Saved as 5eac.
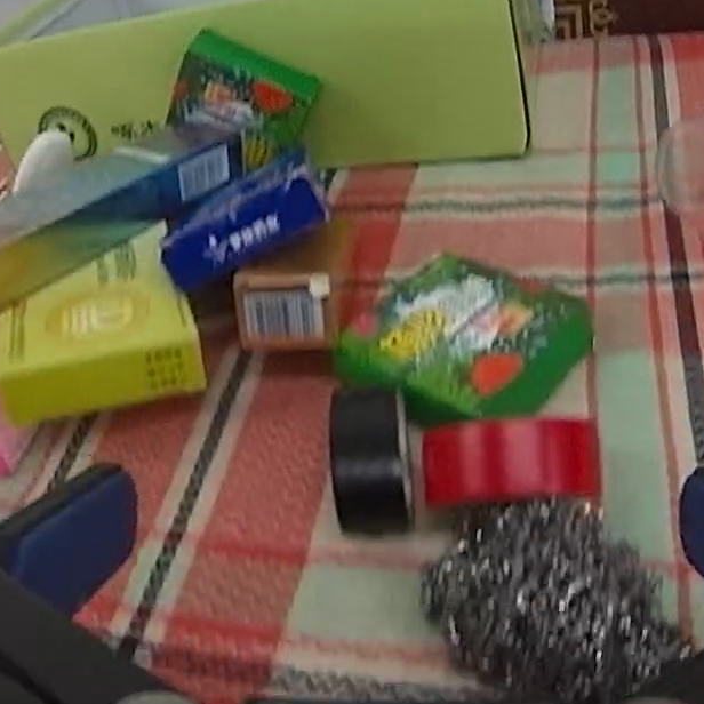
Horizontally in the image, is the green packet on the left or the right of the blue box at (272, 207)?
Right.
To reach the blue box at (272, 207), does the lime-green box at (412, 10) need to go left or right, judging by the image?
Left.
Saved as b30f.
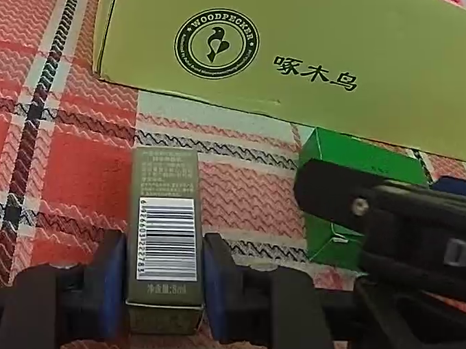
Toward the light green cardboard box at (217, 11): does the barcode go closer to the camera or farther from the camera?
Farther.
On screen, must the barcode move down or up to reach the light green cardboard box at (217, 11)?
Up.
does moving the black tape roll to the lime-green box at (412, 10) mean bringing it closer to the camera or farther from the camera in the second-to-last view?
Farther.
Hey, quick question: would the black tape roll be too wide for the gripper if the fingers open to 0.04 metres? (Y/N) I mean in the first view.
N.
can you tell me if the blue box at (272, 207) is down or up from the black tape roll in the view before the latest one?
Up.
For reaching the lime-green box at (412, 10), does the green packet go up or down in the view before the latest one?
Up.
